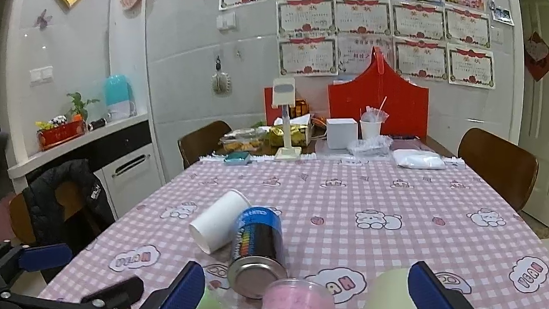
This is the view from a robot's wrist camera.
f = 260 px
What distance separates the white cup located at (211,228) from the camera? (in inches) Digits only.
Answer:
13.0
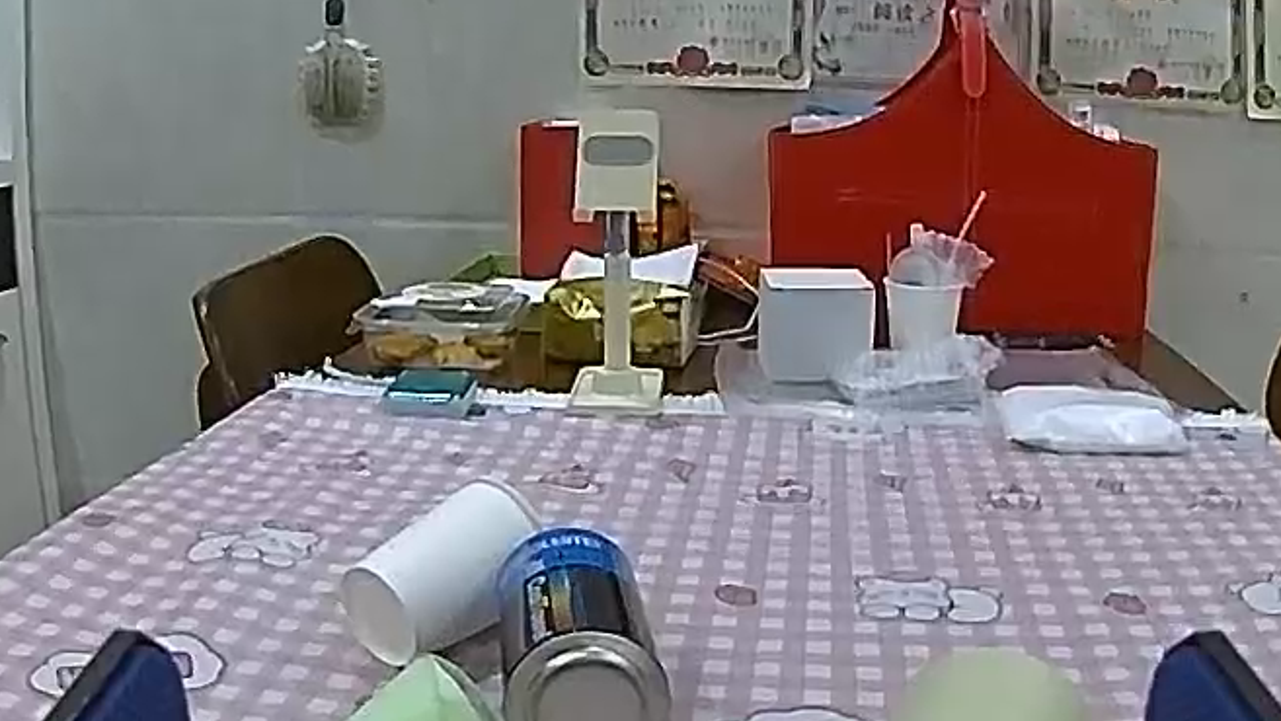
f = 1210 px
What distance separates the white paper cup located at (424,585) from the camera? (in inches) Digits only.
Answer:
20.7
